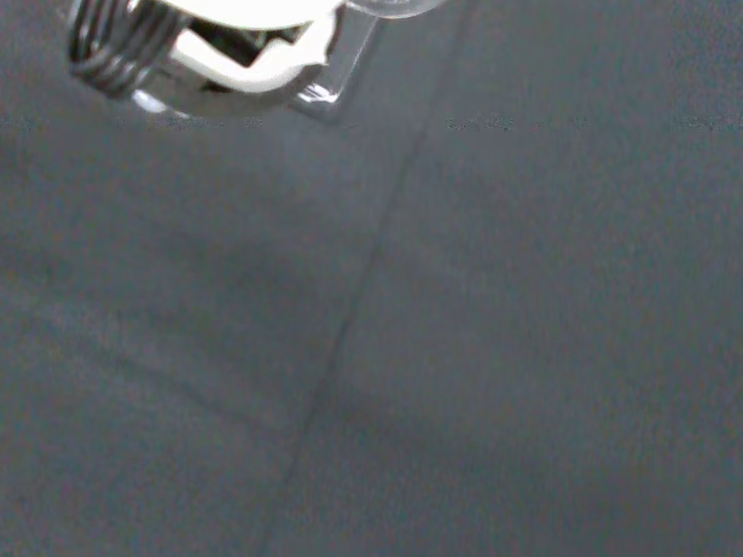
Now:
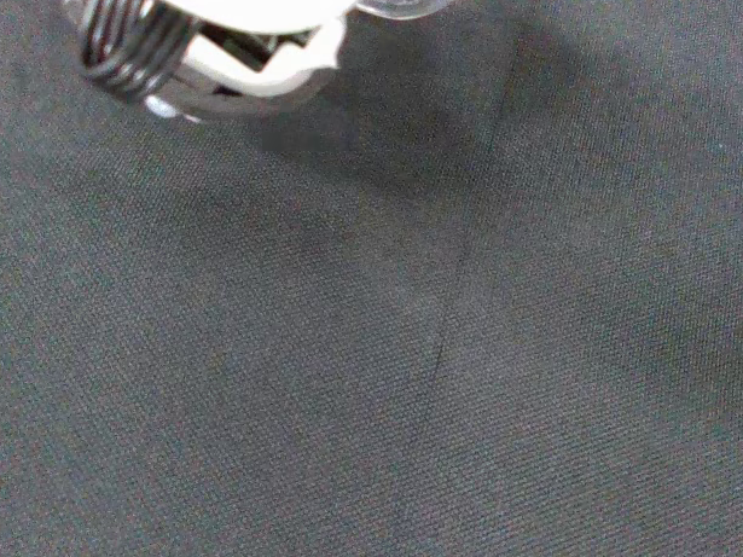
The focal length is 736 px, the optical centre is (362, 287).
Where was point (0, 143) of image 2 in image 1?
[108, 350]
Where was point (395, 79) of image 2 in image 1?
[289, 324]
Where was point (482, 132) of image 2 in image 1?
[325, 354]
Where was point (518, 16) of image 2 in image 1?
[351, 292]
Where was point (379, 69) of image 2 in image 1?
[282, 318]
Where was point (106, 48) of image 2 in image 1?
moved
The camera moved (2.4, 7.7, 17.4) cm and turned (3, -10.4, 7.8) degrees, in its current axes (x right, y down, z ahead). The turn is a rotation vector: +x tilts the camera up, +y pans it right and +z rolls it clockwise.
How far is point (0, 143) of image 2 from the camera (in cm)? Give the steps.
Match in image 1: (108, 350)
Lens distortion: small
Without the rotation = (108, 350) rotated by (-3, 10.4, -7.8) degrees = (261, 409)
Parallax in y = 409 - 143 = 266 px
Pixels from centre = 409 - 287 = 122 px
Depth = (focal length * move down - pixels from centre * move ahead) / parallax = (736 * 7.7 - 122 * 17.4) / 266 = (5667.2 - 2122.8) / 266 = 3544.4 / 266 = 13.3 cm
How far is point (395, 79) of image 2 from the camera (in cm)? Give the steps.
Match in image 1: (289, 324)
Lens distortion: small
Without the rotation = (289, 324) rotated by (-3, 10.4, -7.8) degrees = (431, 363)
Parallax in y = 363 - 79 = 284 px
Pixels from centre = 363 - 287 = 76 px
Depth = (focal length * move down - pixels from centre * move ahead) / parallax = (736 * 7.7 - 76 * 17.4) / 284 = (5667.2 - 1322.4) / 284 = 4344.8 / 284 = 15.3 cm
